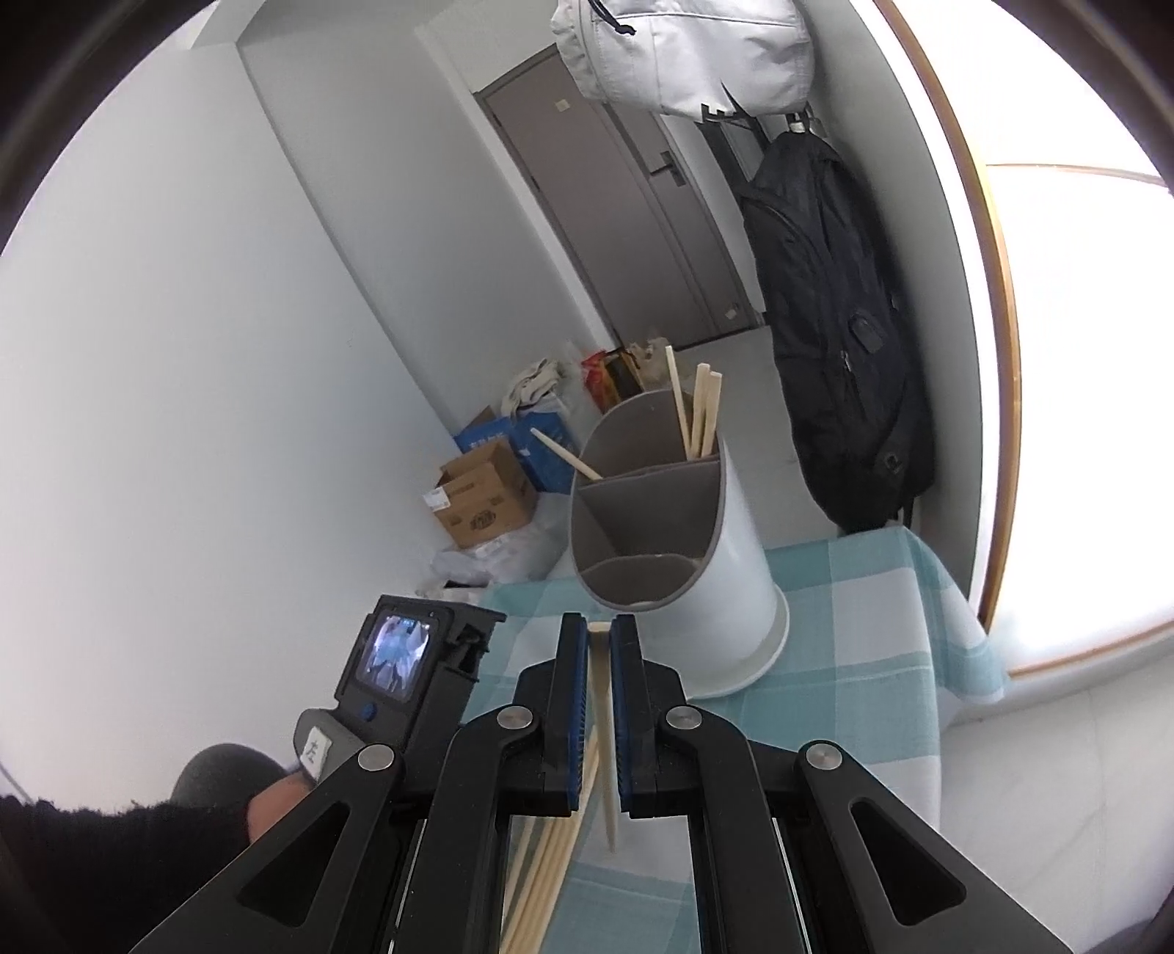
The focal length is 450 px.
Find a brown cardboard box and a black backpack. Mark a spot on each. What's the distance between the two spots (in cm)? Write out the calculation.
Brown cardboard box: at (483, 494), depth ≈ 126.7 cm
Black backpack: at (845, 349), depth ≈ 36.3 cm
Gap across the image ≈ 57.5 cm
Depth gap = 126.7 - 36.3 = 90.4 cm
Distance = √(gap across the image² + depth gap²) = √(57.5² + 90.4²) = 107.1 cm
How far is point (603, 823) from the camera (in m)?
0.241
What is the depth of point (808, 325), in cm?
36.6
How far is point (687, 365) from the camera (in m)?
2.203
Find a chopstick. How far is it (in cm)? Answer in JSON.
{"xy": [588, 472], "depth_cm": 30.2}
